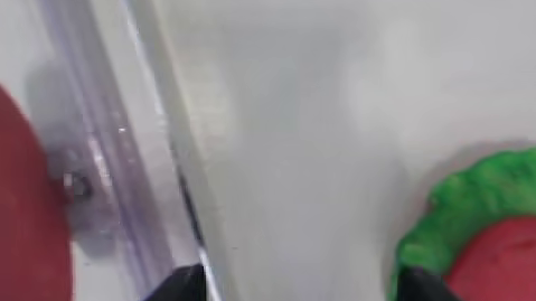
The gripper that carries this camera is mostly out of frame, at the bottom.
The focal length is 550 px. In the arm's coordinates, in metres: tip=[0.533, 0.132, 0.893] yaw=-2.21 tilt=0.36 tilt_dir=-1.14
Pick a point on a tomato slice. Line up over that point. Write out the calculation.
Tomato slice: at (533, 275)
Spot straight below the gripper: (252, 211)
Gap right in the image ≈ 0.106 m
Gap up in the image ≈ -0.023 m
Image right, in the arm's axes = (cos(yaw), sin(yaw)) = (cos(-2.21), sin(-2.21)) = (-0.597, -0.803)
Image up, in the arm's axes = (-sin(yaw), cos(yaw)) = (0.803, -0.597)
Move = gap right × image right + gap up × image up = 0.106 × (-0.597, -0.803) + (-0.023) × (0.803, -0.597) = (-0.082, -0.071) m
Goal = tip + move = (0.533, 0.132) + (-0.082, -0.071) = (0.451, 0.061) m
Distance to move = √((-0.082)² + (-0.071)²) = 0.108 m
Lined up before the move (within 0.02 m)? 0.108 ≥ 0.02, so no
